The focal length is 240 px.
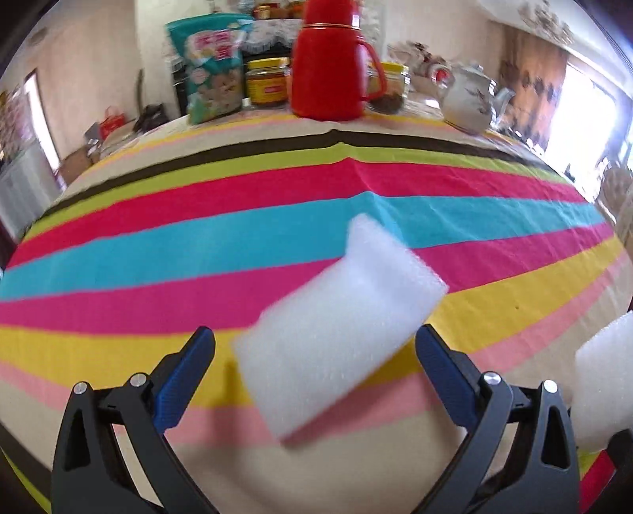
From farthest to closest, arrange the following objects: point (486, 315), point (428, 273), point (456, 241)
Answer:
point (456, 241)
point (486, 315)
point (428, 273)

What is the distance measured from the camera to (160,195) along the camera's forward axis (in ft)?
0.73

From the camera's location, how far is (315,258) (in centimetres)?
16.8

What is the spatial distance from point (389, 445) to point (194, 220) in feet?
0.71

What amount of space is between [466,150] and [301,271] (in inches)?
14.00

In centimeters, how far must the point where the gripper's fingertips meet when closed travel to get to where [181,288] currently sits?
9.5

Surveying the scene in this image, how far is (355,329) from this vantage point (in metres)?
0.10

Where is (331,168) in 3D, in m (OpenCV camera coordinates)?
(0.017, -0.097, 0.246)

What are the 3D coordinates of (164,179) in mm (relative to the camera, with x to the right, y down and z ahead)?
(-184, -98, 245)

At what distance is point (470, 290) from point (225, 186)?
239mm

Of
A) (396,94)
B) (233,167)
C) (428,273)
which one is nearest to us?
(428,273)

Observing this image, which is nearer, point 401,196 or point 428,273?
point 428,273

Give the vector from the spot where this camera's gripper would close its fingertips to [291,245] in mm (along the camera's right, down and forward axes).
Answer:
(-17, -45, 45)

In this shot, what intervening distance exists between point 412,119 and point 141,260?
0.49 meters

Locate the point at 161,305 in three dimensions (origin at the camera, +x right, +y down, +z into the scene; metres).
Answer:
(-0.105, 0.031, 0.140)

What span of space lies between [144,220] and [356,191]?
0.690ft

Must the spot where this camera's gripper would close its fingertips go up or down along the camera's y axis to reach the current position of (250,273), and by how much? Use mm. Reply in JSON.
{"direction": "up", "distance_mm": 26}

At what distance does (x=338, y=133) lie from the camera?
0.31m

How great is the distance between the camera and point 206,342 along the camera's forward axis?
103 millimetres

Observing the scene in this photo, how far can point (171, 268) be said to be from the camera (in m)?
0.16

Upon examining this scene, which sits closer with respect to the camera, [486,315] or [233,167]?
[486,315]

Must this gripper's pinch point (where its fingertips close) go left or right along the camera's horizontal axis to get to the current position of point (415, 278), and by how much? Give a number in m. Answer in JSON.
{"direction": "right", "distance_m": 0.039}

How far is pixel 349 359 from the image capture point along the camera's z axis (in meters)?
0.09

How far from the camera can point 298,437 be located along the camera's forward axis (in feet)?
0.32

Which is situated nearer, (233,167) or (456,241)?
(456,241)

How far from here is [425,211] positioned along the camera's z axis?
204 mm

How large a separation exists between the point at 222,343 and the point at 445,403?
118mm
